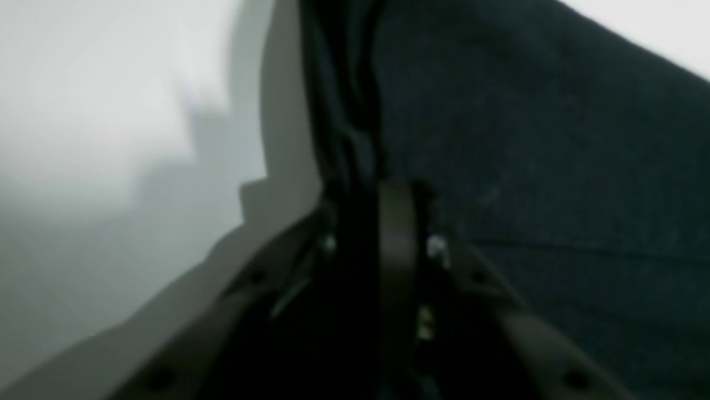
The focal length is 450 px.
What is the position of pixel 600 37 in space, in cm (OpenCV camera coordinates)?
(8.2, -5.5, 15.0)

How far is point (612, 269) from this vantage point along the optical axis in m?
0.143

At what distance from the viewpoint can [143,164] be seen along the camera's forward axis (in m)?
0.120

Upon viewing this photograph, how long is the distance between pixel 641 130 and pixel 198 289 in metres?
0.149

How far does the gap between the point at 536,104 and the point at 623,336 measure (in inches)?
3.15

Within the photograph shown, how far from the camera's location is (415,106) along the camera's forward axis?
0.126m

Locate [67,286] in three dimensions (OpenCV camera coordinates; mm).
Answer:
(-71, 22, 114)

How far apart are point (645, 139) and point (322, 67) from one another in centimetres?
11.2

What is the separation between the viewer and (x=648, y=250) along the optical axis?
147 millimetres

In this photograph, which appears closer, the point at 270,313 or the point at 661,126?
the point at 270,313

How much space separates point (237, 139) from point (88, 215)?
42mm

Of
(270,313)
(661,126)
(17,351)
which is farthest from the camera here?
(661,126)

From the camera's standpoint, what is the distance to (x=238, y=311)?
77 millimetres

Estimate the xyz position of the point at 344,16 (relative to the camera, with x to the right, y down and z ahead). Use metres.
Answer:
(-0.002, -0.049, 0.122)

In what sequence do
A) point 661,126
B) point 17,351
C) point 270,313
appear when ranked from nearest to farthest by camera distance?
point 270,313, point 17,351, point 661,126

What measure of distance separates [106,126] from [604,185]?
0.148 metres

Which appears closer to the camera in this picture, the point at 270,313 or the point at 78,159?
the point at 270,313

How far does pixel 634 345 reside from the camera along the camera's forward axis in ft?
0.467

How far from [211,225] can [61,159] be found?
1.55 inches

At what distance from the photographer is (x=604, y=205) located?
0.144 metres

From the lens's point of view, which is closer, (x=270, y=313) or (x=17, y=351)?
(x=270, y=313)

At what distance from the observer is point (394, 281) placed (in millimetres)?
98

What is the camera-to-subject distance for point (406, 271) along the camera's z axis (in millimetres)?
98
